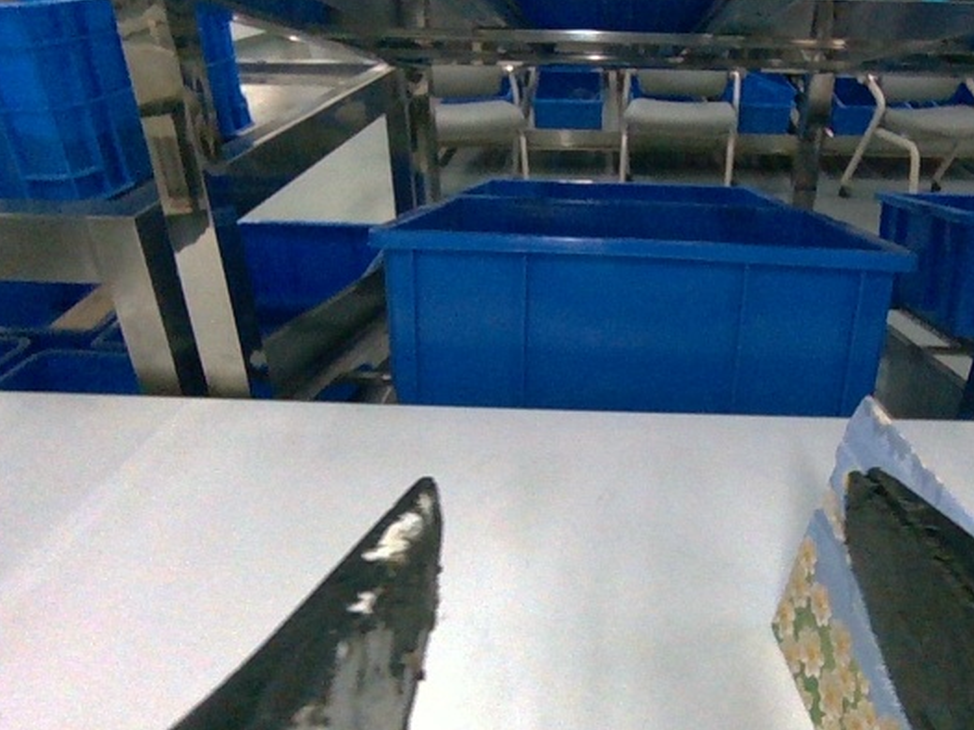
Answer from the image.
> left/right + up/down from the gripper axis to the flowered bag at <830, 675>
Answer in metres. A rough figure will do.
You'd move 0.11 metres right and 0.25 metres down.
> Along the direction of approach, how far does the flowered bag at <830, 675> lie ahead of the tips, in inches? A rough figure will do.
About 6 inches.
